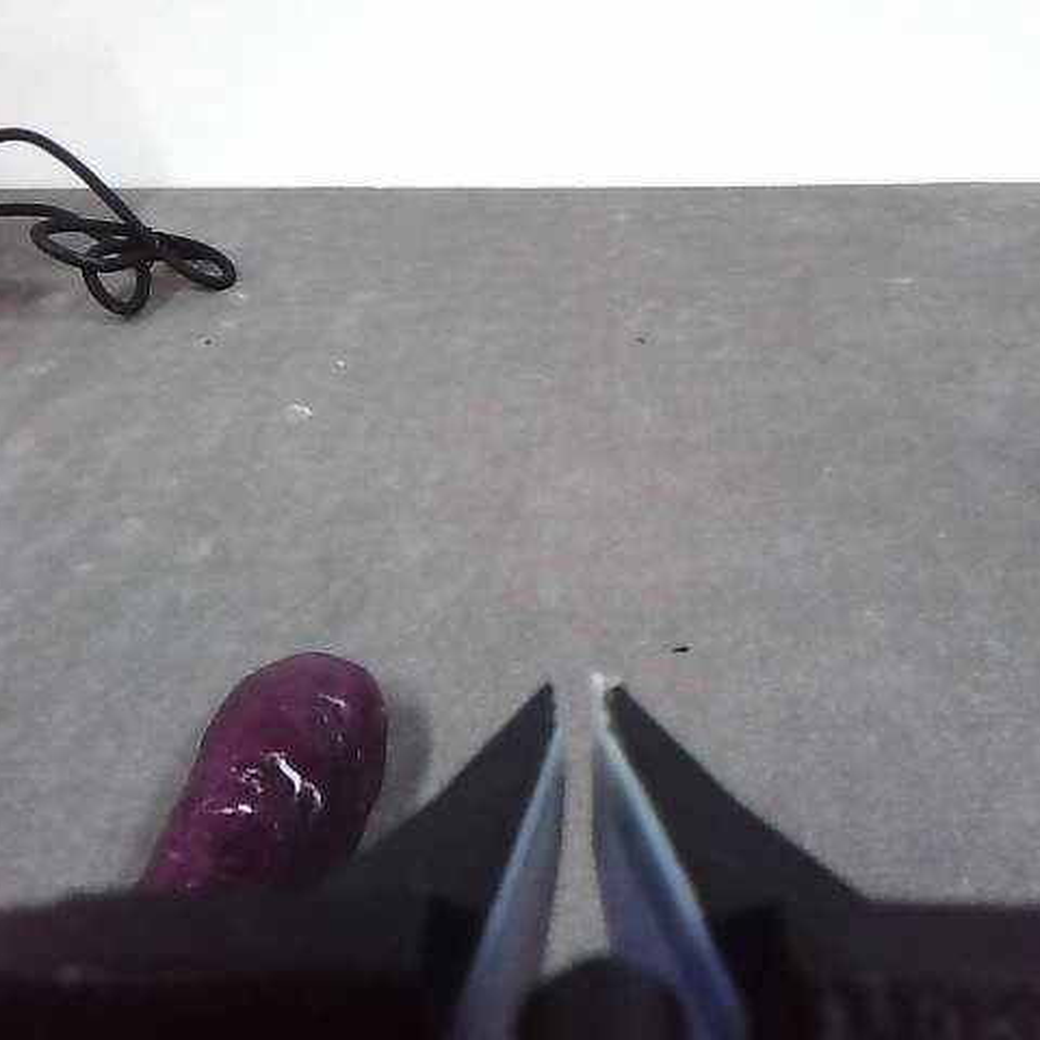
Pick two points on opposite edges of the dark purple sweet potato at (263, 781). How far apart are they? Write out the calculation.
True span ≈ 4.3 cm
Endpoints: (198, 752), (364, 826)
Apparent span = √((364 - 198)² + (826 - 752)²) = 182 px
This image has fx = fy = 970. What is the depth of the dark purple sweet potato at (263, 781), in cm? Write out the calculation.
Distance = focal length · true span / apparent span = 970 · 4.3 / 182 = 22.9 cm
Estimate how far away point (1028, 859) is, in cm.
25.2
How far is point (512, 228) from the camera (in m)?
0.674
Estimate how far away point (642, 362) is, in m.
0.497
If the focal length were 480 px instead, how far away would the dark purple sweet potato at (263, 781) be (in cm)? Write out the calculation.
Distance = focal length · true span / apparent span = 480 · 4.3 / 182 = 11.3 cm
